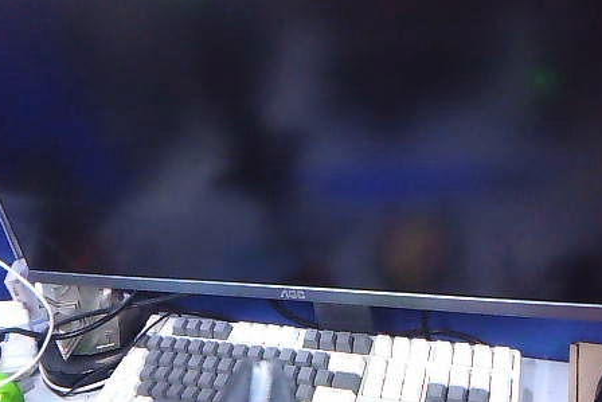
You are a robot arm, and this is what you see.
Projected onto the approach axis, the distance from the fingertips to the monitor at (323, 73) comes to 0.341 meters.
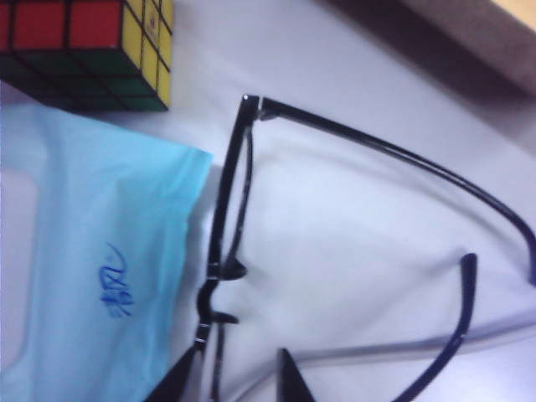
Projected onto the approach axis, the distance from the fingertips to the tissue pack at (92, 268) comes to 0.042 meters.
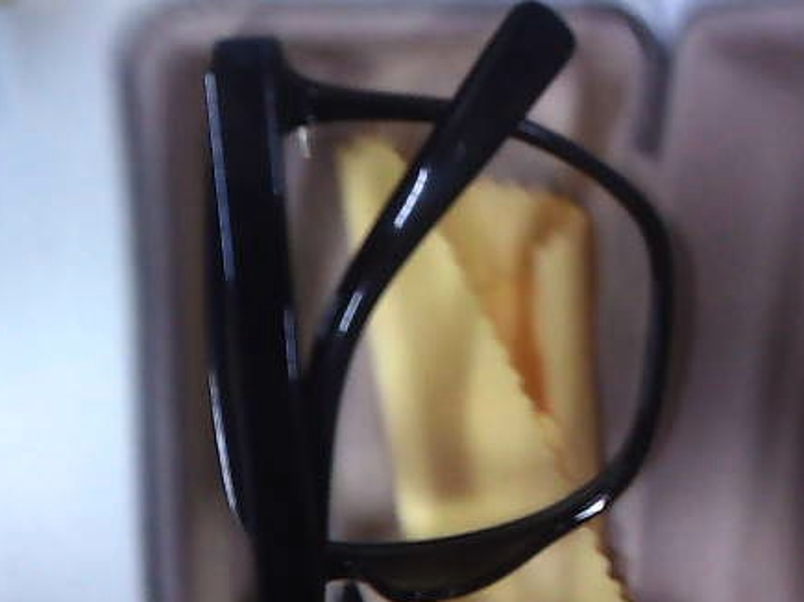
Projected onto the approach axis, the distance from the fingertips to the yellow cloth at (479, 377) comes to 0.022 meters.
